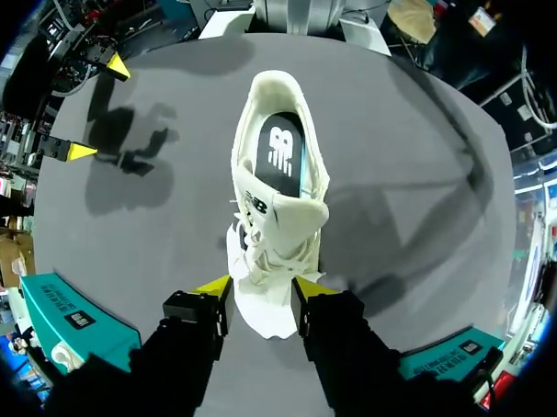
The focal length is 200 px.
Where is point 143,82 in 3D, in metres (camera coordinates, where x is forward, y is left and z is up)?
(0.277, 0.288, 0.274)

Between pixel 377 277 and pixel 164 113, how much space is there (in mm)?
436

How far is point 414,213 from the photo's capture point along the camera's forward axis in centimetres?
25.3

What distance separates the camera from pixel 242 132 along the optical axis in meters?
0.182

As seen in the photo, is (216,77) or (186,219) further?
(216,77)

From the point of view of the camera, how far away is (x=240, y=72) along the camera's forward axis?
0.275 meters

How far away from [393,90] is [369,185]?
21.4 centimetres

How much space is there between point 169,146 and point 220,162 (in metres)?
0.096

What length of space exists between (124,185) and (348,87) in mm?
422

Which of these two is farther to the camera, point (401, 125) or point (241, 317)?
point (401, 125)

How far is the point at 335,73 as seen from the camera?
0.904ft

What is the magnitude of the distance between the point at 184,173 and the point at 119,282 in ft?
0.764

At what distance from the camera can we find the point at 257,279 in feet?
0.605

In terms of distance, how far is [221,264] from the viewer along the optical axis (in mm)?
247

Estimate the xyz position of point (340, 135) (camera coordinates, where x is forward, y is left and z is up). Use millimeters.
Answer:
(264, -92, 108)

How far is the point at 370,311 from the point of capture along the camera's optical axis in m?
0.240

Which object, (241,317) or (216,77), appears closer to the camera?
(241,317)

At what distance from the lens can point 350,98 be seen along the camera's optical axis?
27.0 cm

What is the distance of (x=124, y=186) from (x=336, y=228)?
1.141ft

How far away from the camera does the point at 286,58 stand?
278 millimetres

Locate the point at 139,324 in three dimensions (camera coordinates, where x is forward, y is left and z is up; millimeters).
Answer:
(233, 245, -209)
